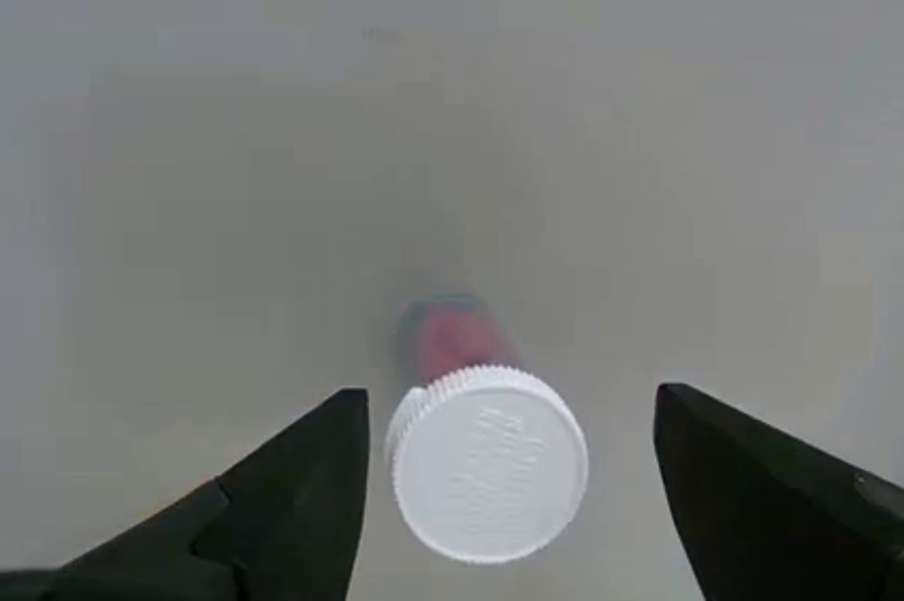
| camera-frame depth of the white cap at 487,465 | 9.5 cm |
